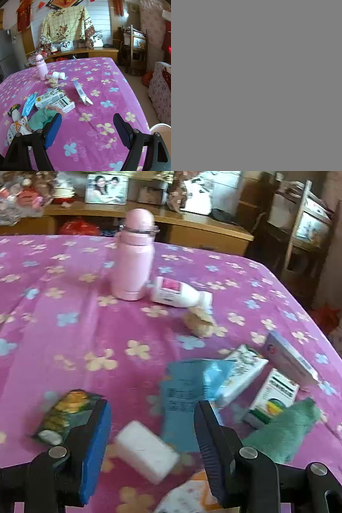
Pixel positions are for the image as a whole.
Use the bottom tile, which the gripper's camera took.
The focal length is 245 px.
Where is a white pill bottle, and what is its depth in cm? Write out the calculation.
Pixel: (178, 294)
Edge pixels: (179, 308), (185, 283)
Apparent size = sqrt((185 - 179)**2 + (308 - 283)**2) = 26 px
True size ~ 4.8 cm
Distance = focal length * true size / apparent size = 245 * 4.8 / 26 = 45.2 cm
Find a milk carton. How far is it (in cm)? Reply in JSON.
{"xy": [240, 376], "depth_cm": 30.2}
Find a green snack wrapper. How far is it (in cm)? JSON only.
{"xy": [66, 413], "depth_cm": 24.1}
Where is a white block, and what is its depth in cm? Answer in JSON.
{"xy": [147, 451], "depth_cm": 20.7}
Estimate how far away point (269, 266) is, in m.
1.440
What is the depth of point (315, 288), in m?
1.405
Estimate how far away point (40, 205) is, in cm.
109.4
